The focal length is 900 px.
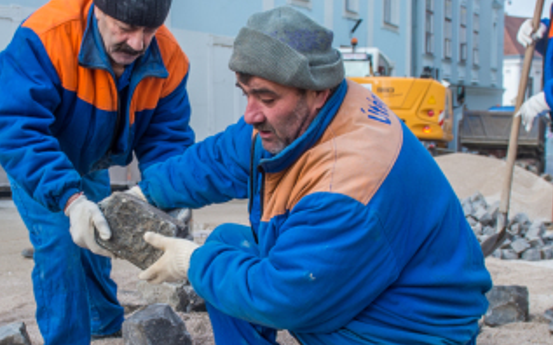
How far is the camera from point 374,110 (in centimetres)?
238

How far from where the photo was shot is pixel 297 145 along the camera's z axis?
2.24 meters

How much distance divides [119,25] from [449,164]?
7.98 m

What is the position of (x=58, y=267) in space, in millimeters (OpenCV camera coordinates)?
(-747, 324, 3012)

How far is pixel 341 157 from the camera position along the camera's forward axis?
7.13 feet

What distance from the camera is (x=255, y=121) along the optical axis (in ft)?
7.56

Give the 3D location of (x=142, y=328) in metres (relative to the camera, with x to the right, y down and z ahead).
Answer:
(-0.53, 0.62, 3.49)

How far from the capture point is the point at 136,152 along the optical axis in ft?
11.2

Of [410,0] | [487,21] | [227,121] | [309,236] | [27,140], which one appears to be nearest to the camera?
[309,236]

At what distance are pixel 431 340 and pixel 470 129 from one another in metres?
14.5

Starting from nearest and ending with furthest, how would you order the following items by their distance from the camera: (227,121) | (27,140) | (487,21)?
(27,140) → (227,121) → (487,21)

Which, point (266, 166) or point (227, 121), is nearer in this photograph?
point (266, 166)

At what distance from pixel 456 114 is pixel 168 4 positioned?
16.6 metres

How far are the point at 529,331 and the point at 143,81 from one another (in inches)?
83.9

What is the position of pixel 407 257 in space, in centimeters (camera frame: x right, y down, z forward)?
(32, 21, 231)

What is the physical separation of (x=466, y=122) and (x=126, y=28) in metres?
14.2

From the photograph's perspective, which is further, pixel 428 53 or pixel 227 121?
pixel 428 53

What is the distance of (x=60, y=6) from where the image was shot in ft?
9.84

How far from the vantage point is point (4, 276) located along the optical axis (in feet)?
17.7

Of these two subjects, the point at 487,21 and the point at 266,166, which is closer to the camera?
the point at 266,166

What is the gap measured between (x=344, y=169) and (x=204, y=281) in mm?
494

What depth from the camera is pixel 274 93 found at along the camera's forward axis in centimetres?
225

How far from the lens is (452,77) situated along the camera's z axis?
96.7 feet
